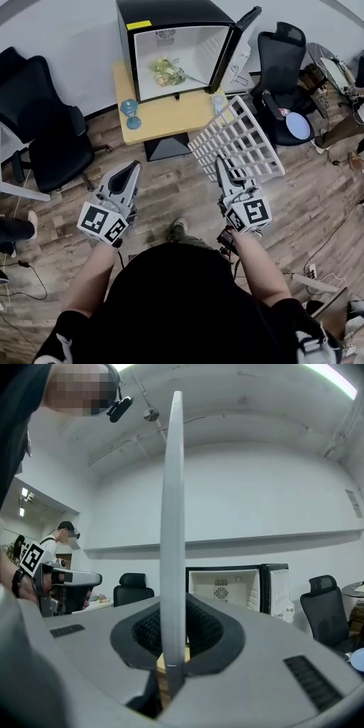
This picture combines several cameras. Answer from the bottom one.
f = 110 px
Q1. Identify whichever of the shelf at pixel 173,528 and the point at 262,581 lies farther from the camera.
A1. the point at 262,581

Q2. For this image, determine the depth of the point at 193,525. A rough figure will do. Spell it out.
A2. one thousand eighty-two millimetres

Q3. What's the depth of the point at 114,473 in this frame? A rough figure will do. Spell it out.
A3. one thousand eight hundred twenty millimetres

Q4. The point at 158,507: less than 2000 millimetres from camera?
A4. yes

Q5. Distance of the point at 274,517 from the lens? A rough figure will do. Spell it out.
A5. eight hundred seventy-five millimetres

